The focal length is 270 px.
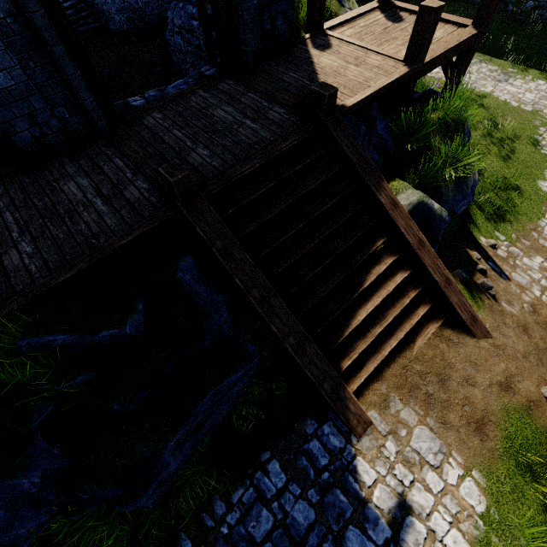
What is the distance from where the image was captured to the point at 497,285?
6656 mm

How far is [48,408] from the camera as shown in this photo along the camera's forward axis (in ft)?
10.7

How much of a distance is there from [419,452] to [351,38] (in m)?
8.96

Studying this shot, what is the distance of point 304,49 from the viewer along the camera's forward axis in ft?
21.9

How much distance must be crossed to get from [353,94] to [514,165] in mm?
8612

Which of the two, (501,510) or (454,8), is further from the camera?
(454,8)

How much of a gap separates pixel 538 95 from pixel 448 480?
16.9 metres

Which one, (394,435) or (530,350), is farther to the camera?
(530,350)

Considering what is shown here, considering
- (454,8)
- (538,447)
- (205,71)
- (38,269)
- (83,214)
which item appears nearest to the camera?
(38,269)

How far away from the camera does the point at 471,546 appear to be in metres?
3.59

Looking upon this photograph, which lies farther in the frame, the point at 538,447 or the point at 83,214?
the point at 538,447

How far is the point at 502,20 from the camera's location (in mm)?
17156

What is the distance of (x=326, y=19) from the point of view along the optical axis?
8.12 metres

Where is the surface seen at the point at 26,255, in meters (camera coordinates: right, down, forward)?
(-3.40, -0.25, 3.77)

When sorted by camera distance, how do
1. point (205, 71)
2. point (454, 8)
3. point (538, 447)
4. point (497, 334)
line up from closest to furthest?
1. point (538, 447)
2. point (497, 334)
3. point (205, 71)
4. point (454, 8)

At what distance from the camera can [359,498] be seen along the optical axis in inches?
153

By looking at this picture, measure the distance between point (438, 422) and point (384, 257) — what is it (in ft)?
9.35

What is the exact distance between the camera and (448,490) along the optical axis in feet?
12.9

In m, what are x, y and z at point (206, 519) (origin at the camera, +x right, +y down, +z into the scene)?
(-0.94, 3.44, 3.82)

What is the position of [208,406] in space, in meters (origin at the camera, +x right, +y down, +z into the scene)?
(-0.88, 1.78, 3.66)

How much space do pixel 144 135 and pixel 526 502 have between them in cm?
856

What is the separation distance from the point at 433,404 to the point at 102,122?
24.4ft

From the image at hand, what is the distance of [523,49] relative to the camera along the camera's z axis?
14.9 m
